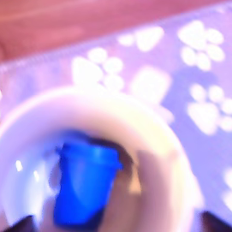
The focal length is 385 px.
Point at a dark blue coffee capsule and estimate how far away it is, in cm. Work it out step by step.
Pixel: (84, 185)
Endpoints: (77, 230), (93, 144)
Span in the image = sqrt((93 - 77)^2 + (230 - 144)^2) = 87 px
Real span ≈ 4.6 cm
Distance from the camera = focal length * real span / span in the image = 385 * 4.6 / 87 = 20.4 cm
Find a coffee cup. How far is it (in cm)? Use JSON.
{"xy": [163, 195], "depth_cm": 16.2}
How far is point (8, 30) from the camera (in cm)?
24.1
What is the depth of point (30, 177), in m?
0.20
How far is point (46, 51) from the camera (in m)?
0.24
